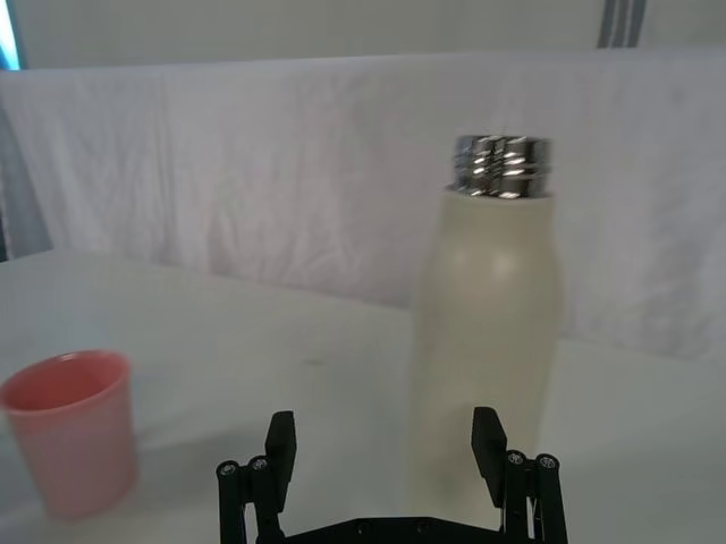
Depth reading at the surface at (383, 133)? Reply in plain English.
The depth is 0.576 meters.

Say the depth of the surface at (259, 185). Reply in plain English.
It's 0.677 meters away.

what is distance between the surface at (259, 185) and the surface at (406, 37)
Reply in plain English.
Roughly 0.364 meters.

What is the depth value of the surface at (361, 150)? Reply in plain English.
I'd estimate 0.595 meters.

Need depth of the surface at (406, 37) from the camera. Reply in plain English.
The surface at (406, 37) sits about 0.758 meters away.

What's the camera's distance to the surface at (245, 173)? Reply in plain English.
The surface at (245, 173) sits about 0.682 meters away.

